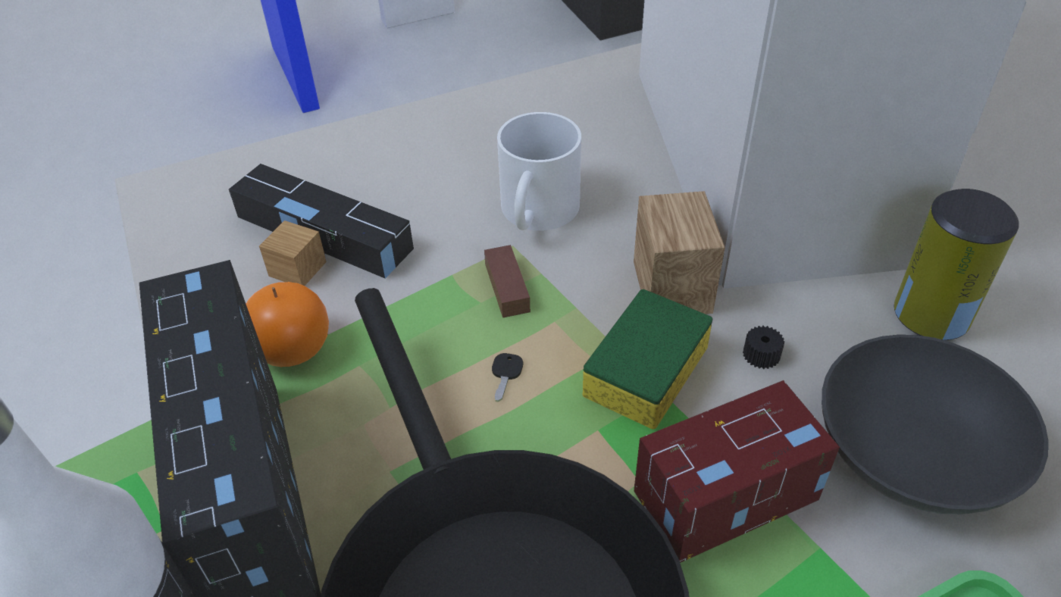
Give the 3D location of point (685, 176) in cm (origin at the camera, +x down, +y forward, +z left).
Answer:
(-12.5, 92.1, -15.8)

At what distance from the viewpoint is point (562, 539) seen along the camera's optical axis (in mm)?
657

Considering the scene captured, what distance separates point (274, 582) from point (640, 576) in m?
0.244

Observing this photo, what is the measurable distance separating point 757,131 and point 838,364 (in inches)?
7.69

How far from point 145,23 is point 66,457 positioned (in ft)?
5.581

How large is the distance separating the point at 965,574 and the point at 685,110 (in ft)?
1.597

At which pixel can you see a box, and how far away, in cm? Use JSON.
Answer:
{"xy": [220, 442], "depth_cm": 54.3}

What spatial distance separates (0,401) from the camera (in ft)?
1.261

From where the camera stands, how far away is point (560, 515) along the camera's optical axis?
0.667 metres

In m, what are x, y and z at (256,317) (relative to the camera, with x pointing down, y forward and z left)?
(0.016, 0.739, 0.224)

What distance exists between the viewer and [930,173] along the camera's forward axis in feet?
2.517

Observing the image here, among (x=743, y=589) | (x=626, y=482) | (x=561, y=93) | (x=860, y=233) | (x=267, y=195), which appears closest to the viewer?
(x=743, y=589)

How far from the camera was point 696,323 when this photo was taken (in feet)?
2.476

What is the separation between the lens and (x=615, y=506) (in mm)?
642

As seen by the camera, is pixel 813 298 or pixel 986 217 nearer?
pixel 986 217

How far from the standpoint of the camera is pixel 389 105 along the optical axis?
8.371 feet

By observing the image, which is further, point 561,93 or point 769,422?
point 561,93

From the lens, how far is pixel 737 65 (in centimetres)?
72.1
